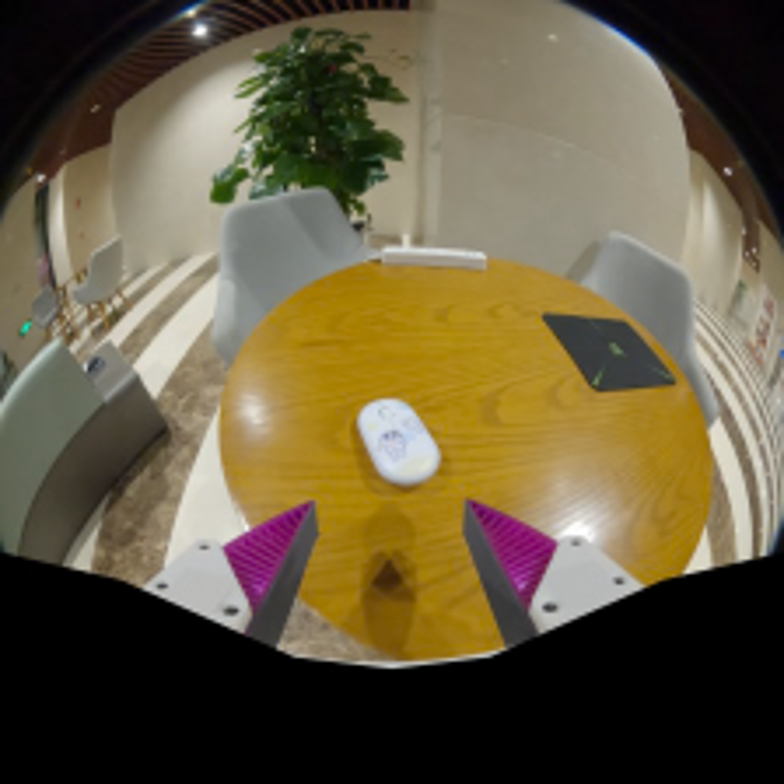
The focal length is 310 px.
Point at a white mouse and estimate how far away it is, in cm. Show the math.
Pixel: (393, 439)
Opposite edges: (372, 456), (424, 427)
Size in the image = sqrt((424 - 372)**2 + (456 - 427)**2) = 60 px
Actual size ~ 5.5 cm
Depth = focal length * actual size / size in the image = 310 * 5.5 / 60 = 28.4 cm
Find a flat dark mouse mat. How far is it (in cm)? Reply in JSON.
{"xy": [607, 351], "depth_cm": 41.9}
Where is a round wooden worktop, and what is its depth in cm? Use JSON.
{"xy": [491, 428], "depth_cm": 31.5}
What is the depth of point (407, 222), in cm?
326.6
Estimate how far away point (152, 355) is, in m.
1.71
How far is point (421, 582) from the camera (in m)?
0.21
